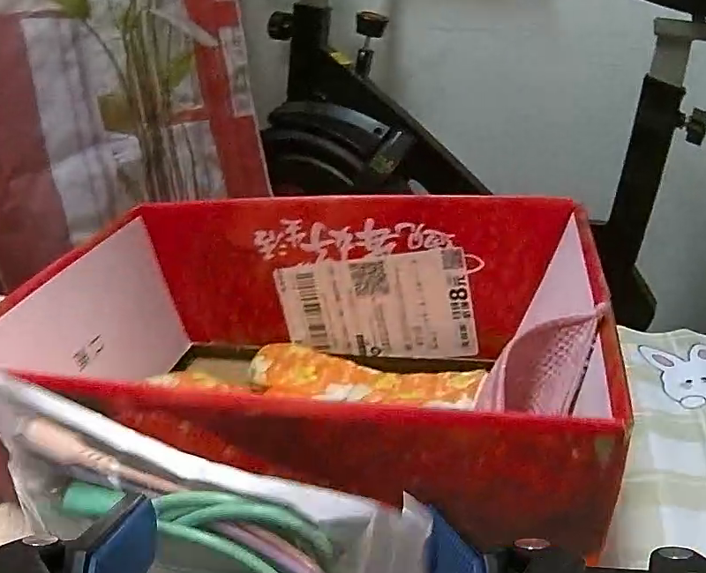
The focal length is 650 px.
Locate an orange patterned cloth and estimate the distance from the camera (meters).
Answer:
(372, 381), 0.414 meters

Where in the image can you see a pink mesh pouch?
[549,363]

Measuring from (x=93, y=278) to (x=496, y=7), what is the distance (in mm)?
1033

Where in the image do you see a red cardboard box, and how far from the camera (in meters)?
(408, 447), 0.208 meters

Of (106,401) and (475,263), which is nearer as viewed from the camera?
(106,401)

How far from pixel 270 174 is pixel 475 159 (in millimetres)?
412

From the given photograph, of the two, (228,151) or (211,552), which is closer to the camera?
(211,552)

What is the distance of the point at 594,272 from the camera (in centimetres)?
29.3

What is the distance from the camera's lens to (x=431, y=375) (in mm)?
418

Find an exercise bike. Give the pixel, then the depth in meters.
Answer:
(410, 148), 1.081 meters

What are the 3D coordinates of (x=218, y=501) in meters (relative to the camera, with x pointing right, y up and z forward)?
(-0.030, -0.048, 0.141)

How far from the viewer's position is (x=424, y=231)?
0.414 metres

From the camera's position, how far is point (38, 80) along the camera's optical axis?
719mm

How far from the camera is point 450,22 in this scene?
1225 millimetres

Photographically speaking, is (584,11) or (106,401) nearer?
(106,401)

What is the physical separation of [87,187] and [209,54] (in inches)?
11.76

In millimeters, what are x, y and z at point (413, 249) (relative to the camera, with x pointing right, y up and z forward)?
(39, 24, 420)

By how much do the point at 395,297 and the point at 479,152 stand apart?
3.064ft

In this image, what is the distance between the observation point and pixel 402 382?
0.412 meters

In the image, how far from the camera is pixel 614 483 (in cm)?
19.7

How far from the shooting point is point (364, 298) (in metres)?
0.441
